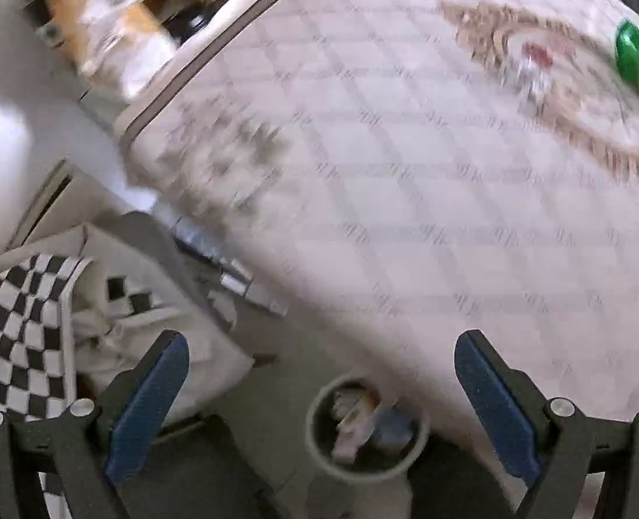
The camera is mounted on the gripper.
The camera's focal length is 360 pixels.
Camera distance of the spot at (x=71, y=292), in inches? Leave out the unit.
16.1

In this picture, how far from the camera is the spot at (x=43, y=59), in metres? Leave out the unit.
0.355

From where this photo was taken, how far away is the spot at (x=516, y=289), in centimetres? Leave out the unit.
22.7

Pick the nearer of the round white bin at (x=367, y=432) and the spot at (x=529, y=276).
spot at (x=529, y=276)

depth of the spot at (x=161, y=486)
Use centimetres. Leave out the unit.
54.4

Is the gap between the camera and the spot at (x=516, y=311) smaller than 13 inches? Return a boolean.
true

